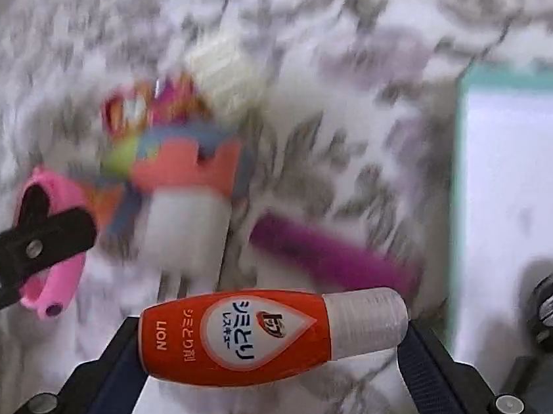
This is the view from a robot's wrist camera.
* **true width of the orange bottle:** 0.9 inches.
